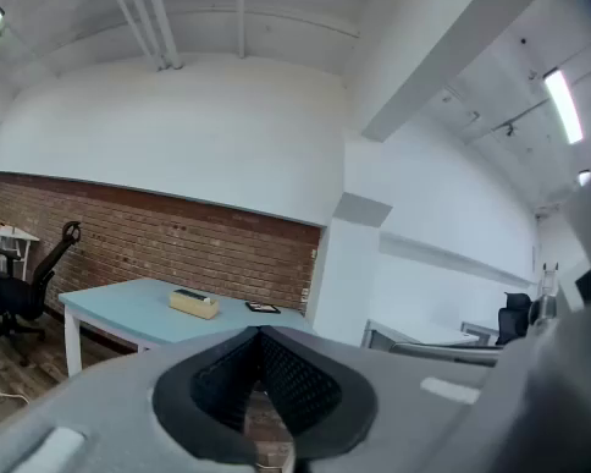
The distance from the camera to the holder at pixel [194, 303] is 0.77 meters.
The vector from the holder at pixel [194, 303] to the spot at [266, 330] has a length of 0.86 meters.
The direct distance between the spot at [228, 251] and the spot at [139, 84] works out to 1.95 meters.
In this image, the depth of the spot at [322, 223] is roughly 1.41 meters.
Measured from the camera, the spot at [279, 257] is 1.44 meters away.
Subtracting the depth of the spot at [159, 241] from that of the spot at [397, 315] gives 0.43 meters.
